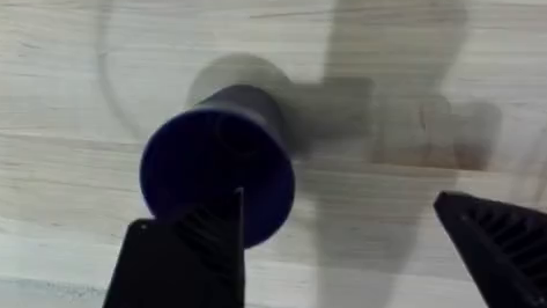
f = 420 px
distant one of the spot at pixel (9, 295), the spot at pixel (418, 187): The spot at pixel (9, 295).
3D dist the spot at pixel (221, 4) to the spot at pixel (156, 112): 9cm.
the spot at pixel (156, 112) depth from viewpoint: 30cm.
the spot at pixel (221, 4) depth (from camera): 27cm.
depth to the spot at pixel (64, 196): 33cm.
